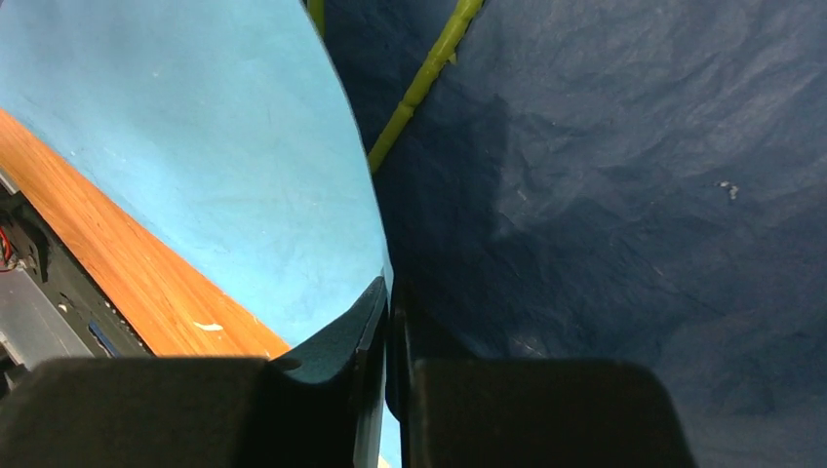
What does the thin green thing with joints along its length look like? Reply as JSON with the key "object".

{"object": "stem"}

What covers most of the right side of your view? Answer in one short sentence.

A dark blue, wrinkled sheet that looks like a tarp covers it.

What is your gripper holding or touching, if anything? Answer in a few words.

The edge of a light blue sheet

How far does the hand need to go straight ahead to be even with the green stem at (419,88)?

2.3 centimetres from the fingertips.

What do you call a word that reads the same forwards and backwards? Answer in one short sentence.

It is called a palindrome.

